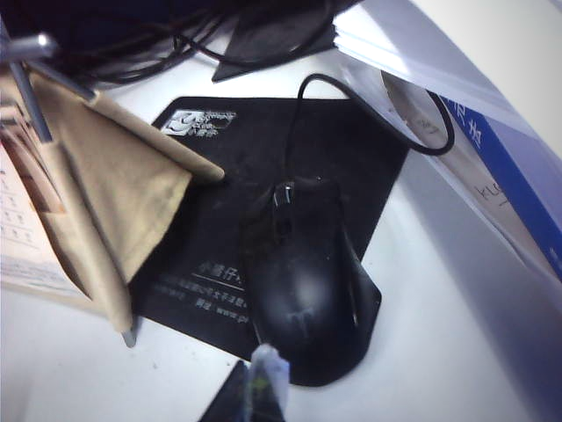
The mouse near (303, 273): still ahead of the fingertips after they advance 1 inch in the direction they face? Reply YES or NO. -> YES.
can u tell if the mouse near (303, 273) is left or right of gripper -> Right.
